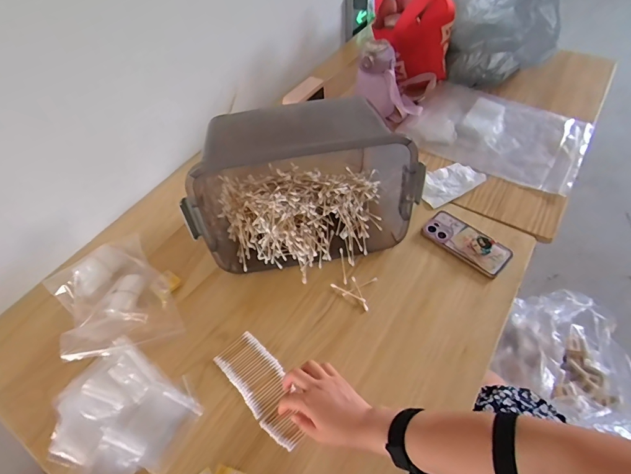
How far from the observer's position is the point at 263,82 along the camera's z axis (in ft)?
3.505

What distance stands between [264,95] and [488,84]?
0.652 metres

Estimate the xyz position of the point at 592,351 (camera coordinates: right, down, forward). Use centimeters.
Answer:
(82.8, 34.1, 112.5)

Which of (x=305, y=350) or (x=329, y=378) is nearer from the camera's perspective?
(x=329, y=378)

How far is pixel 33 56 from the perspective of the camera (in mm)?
661

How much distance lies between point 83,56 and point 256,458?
76.1 centimetres

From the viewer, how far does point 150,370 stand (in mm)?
607

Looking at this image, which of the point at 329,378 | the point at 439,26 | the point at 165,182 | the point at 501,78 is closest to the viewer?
the point at 329,378

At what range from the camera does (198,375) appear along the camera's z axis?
612 mm

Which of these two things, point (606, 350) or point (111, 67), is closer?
point (111, 67)

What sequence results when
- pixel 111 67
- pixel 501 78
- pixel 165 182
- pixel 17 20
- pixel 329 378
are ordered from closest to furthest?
pixel 329 378 < pixel 17 20 < pixel 111 67 < pixel 165 182 < pixel 501 78

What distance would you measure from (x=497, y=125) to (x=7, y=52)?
1049 millimetres

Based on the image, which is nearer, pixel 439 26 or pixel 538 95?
pixel 439 26

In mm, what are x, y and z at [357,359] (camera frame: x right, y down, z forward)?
(71, 208, 641)

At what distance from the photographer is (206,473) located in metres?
0.534

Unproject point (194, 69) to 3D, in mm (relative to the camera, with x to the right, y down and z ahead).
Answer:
(-287, -396, 894)

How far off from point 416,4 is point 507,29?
284 millimetres

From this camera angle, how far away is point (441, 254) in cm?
74.1

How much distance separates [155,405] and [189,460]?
0.313 ft

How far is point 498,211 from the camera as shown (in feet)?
2.620

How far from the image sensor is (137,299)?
0.676m

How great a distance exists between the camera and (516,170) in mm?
868

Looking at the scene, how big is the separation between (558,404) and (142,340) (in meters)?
0.983
